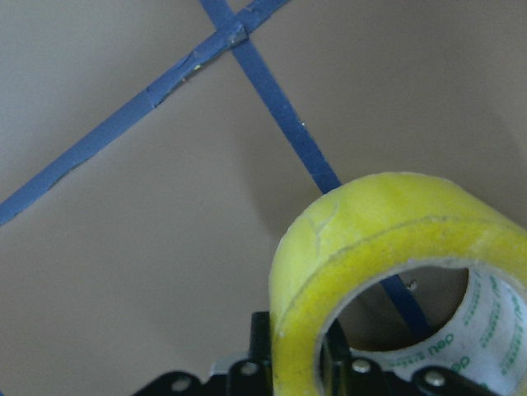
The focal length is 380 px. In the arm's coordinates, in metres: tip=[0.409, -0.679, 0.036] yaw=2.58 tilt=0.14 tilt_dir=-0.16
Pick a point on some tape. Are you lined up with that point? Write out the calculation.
Tape: at (384, 224)
Spot straight below the gripper: (293, 336)
Error right in the picture ≈ 0.032 m
Error up in the picture ≈ 0.054 m
Picture right, in the arm's axes = (cos(yaw), sin(yaw)) = (cos(2.58), sin(2.58)) = (-0.846, 0.533)
Picture up, in the arm's axes = (-sin(yaw), cos(yaw)) = (-0.533, -0.846)
Move = error right × picture right + error up × picture up = 0.032 × (-0.846, 0.533) + 0.054 × (-0.533, -0.846) = (-0.056, -0.029) m
New position = tip + move = (0.409, -0.679) + (-0.056, -0.029) = (0.353, -0.708) m
Distance to move = √((-0.056)² + (-0.029)²) = 0.063 m
Lined up (within 0.02 m)? 0.063 ≥ 0.02, so no
